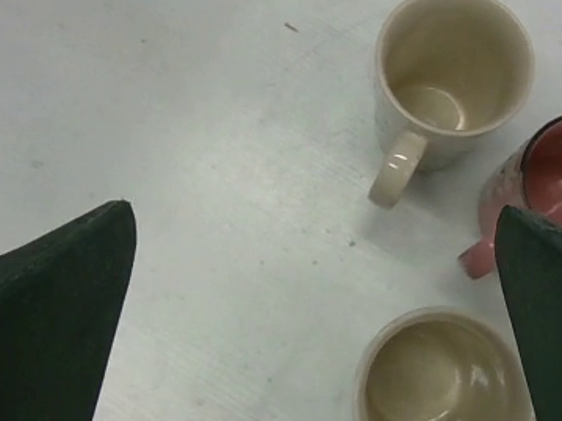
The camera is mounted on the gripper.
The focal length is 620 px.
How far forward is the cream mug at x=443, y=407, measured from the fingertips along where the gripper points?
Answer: 51 millimetres.
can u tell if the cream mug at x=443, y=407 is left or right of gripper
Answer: Right for the cream mug at x=443, y=407.
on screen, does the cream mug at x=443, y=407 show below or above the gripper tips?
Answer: The cream mug at x=443, y=407 appears below the gripper tips in the image.
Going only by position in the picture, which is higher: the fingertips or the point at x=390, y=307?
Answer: In the picture, the fingertips appear higher than the point at x=390, y=307.
